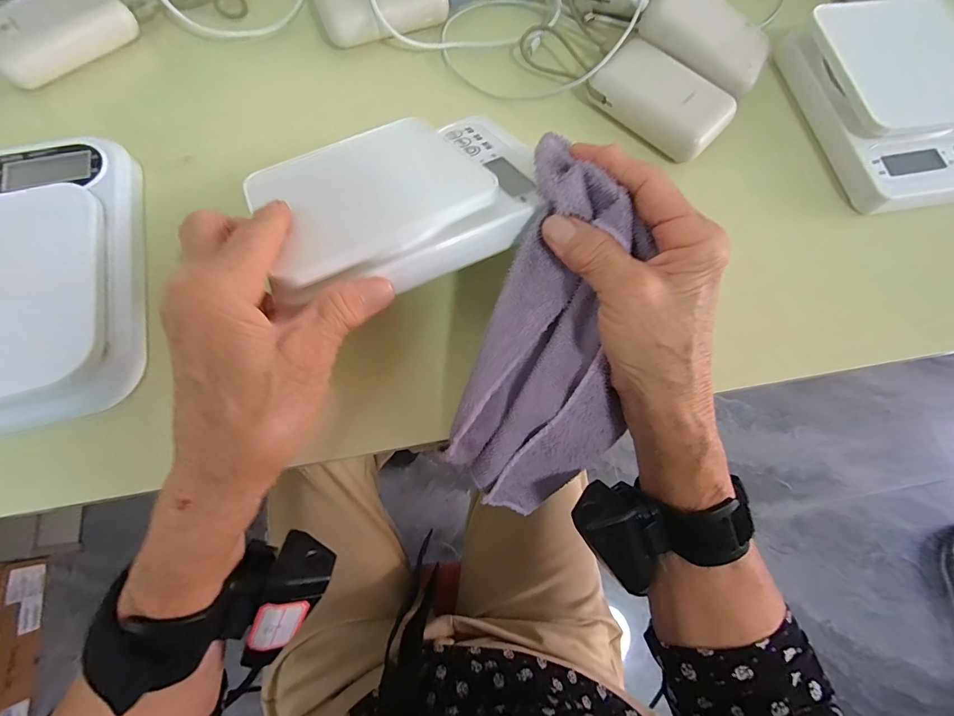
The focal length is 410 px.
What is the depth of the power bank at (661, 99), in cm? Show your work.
Edges: (607, 63), (716, 138)
True size ≈ 10.2 cm
Size in pixels = √((716 - 607)² + (138 - 63)²) = 132 px
Distance = focal length × true size / size in pixels = 410 × 10.2 / 132 = 31.7 cm
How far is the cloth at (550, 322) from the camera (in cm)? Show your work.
Edges: (612, 179), (514, 511)
True size ≈ 19.8 cm
Size in pixels = √((612 - 514)² + (511 - 179)²) = 346 px
Distance = focal length × true size / size in pixels = 410 × 19.8 / 346 = 23.5 cm
